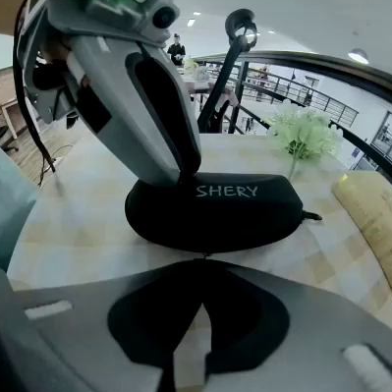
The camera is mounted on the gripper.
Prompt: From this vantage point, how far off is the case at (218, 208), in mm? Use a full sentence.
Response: Relative to the camera, the case at (218, 208) sits at a depth of 96 mm.

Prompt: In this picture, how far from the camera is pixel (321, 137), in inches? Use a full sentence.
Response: The range from the camera to pixel (321, 137) is 8.6 in.

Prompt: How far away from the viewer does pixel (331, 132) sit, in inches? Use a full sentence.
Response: The range from the camera to pixel (331, 132) is 9.1 in.

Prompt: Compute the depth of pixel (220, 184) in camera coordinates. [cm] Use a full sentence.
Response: The camera sees pixel (220, 184) at a depth of 10.6 cm.

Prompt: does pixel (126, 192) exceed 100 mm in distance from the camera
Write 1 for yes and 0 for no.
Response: 1

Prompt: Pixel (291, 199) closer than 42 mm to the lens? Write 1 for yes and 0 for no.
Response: 0

